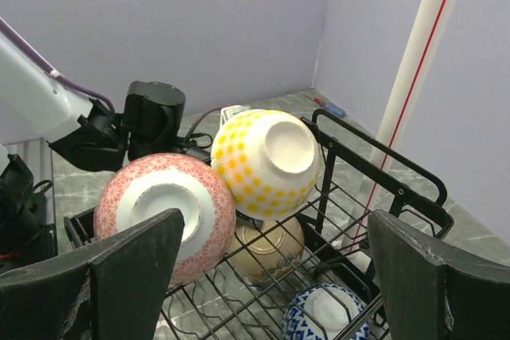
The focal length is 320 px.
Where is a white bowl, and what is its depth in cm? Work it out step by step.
Location: (264, 145)
Edges: (240, 114), (297, 210)
Span in the image = √((297 − 240)² + (210 − 114)²) = 112 px
Physical span ≈ 11.0 cm
Distance from the camera = focal length × physical span ÷ span in the image = 320 × 11.0 ÷ 112 = 31.4 cm
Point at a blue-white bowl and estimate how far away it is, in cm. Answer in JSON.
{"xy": [315, 302], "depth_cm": 39.5}
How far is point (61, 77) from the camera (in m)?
0.369
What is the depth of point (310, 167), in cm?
30.3
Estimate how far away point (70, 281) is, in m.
0.074
